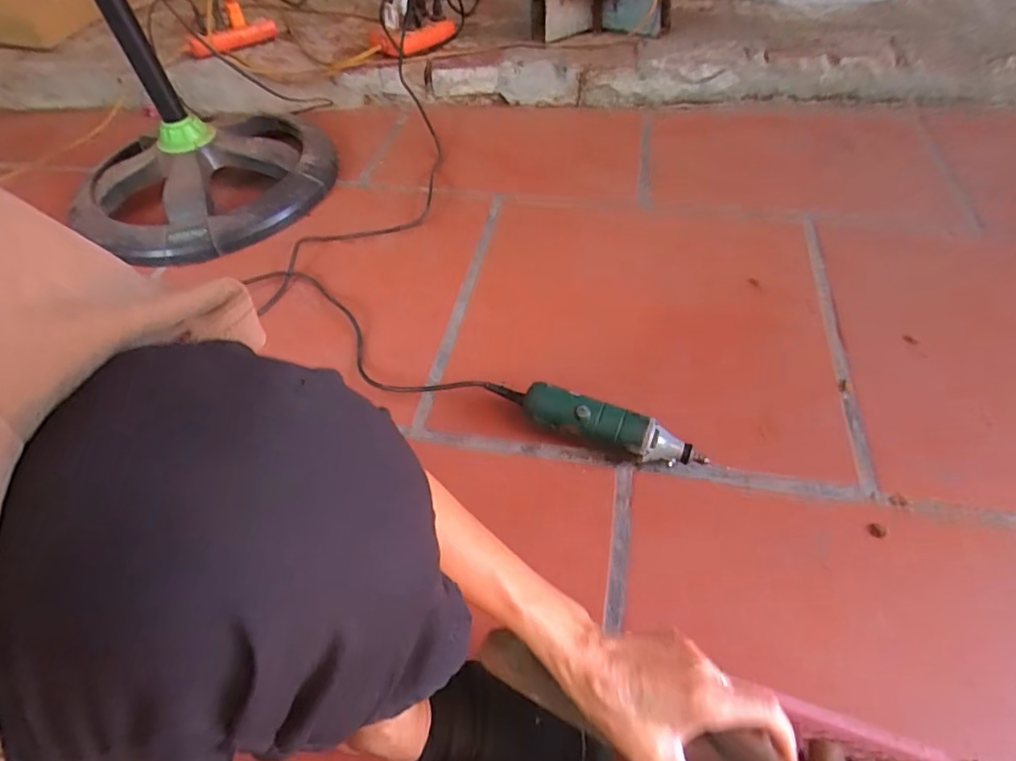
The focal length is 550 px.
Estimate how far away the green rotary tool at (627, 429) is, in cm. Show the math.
Edge pixels: (523, 395), (708, 463)
True size across the line of sight ≈ 22.2 cm
Apparent size = √((708 − 523)² + (463 − 395)²) = 197 px
Distance = focal length × true size ÷ apparent size = 550 × 22.2 ÷ 197 = 62.0 cm
